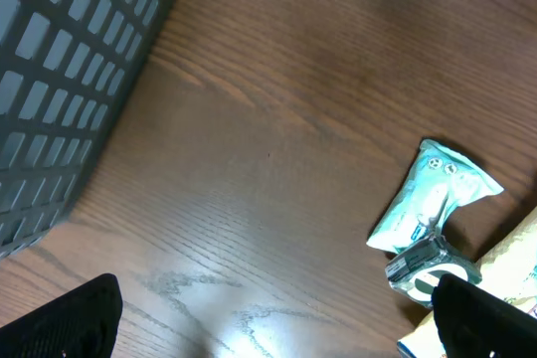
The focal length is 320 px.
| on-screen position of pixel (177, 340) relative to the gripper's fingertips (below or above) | below |
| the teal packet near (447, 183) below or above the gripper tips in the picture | above |
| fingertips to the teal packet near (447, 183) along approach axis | 20.7 centimetres |
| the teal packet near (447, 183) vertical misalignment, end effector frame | down by 6.7 centimetres |
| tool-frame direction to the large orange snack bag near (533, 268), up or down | down |
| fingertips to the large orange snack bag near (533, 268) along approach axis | 15.5 centimetres |
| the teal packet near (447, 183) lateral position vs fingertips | right by 16.8 centimetres |
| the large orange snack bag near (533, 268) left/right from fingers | right by 23.6 centimetres |
